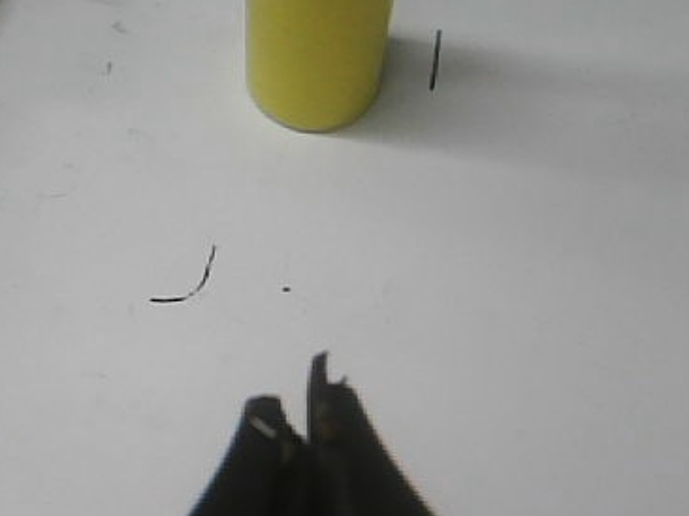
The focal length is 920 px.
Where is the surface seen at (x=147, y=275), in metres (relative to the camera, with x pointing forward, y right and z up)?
(0.383, -0.082, -0.008)

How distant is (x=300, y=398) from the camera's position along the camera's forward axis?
364 mm

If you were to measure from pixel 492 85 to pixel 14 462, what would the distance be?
0.886ft

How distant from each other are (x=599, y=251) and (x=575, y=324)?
1.50 inches

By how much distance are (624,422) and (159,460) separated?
0.585ft

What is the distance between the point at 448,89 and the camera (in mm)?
442

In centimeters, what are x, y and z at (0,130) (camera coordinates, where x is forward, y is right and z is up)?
(40.9, -15.5, 5.7)

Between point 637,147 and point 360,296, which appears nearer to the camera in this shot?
point 360,296

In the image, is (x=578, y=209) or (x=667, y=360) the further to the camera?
(x=578, y=209)

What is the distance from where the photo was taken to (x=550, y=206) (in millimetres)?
415

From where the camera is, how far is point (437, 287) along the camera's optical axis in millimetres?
391

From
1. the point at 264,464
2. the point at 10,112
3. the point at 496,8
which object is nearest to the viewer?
the point at 264,464

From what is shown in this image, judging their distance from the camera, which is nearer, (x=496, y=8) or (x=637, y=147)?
(x=637, y=147)

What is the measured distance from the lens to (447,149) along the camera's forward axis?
426 mm

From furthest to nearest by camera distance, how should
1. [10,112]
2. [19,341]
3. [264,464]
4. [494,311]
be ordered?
[10,112] > [494,311] > [19,341] > [264,464]

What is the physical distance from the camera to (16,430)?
13.69 inches

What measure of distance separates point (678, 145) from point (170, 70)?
239 millimetres

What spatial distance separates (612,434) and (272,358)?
13.4cm

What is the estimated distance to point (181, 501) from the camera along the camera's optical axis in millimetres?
342

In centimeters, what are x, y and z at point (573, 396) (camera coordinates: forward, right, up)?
(37.3, 8.9, -5.4)

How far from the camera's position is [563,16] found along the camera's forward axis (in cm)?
47.0

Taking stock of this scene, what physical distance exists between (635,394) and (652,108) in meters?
0.145

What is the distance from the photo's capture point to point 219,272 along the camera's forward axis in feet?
1.267
